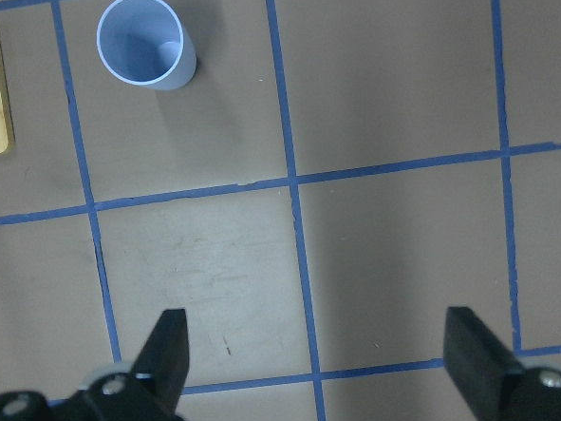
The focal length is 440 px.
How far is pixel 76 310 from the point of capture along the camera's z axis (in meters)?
0.536

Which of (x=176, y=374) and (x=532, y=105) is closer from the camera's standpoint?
(x=176, y=374)

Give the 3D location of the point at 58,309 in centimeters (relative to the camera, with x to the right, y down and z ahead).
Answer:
(-26.8, 11.9, 53.7)

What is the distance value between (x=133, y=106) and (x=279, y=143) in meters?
0.170

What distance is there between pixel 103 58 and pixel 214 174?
0.547 feet

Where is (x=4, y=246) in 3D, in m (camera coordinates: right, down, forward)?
(-0.328, 0.043, 0.529)

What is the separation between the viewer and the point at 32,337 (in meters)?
0.543

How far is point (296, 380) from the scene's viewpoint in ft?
1.764

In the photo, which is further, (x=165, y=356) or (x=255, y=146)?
(x=255, y=146)

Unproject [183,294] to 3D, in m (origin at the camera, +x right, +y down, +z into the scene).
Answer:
(-0.115, 0.099, 0.528)

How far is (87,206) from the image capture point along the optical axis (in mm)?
518

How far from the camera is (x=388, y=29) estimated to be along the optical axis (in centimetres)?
47.8

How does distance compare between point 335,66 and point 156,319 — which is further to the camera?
point 156,319

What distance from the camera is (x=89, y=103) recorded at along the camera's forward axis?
0.503m

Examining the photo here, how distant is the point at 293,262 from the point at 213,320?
0.120m

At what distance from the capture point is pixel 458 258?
0.510 meters

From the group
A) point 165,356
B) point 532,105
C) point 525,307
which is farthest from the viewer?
point 525,307

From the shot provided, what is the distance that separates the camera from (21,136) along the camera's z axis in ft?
1.674

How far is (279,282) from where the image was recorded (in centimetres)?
52.2

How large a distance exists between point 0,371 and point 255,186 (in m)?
0.393

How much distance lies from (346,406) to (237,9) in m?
0.478

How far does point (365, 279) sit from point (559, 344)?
0.243 m

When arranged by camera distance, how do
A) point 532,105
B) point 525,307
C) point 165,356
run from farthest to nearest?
1. point 525,307
2. point 532,105
3. point 165,356
